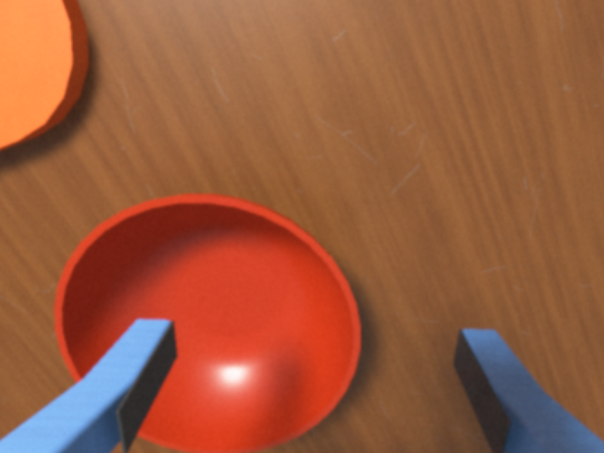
<question>Depth ordering question: the bowl seen at x=227, y=314 in front of the spot at x=66, y=346 relative to the camera?</question>
<answer>nope</answer>
<question>What distance is the spot at x=436, y=19 from the camera at, in cm? Answer in a sentence.</question>
<answer>The camera is 16.8 cm from the spot at x=436, y=19.</answer>
<question>Tell me how far into the scene the spot at x=222, y=22 sits, measured from the camera. Measure in cm. Tell me briefly.</question>
<answer>17.2 cm, roughly.</answer>
<question>Taking depth into account, what's the distance between the bowl seen at x=227, y=314 and the spot at x=222, y=22, in cm? Tell me briefly.</question>
<answer>13.8 cm or so.</answer>
